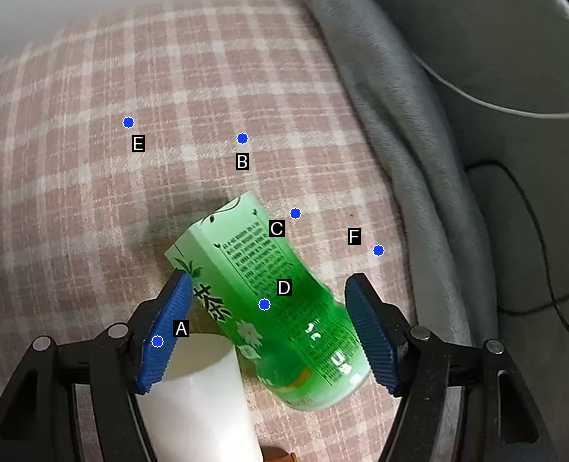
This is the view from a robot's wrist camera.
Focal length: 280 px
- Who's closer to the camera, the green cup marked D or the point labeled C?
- The green cup marked D.
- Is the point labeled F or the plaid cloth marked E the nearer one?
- The plaid cloth marked E.
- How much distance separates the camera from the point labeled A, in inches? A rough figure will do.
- About 3 inches.
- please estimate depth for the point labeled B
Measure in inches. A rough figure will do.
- About 7 inches.
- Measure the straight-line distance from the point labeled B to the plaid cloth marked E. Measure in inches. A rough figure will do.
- About 3 inches.
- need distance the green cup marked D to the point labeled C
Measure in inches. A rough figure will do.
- About 3 inches.
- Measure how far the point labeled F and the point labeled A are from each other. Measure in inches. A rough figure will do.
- About 7 inches.
